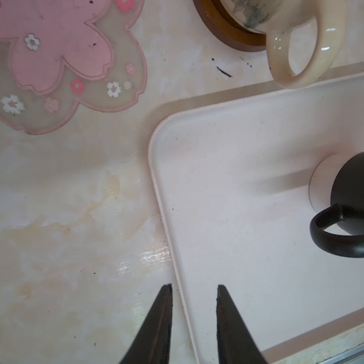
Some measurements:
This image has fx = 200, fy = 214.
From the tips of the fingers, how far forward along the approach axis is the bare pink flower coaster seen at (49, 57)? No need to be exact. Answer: About 12 cm
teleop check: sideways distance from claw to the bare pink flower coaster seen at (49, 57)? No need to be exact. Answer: Left 11 cm
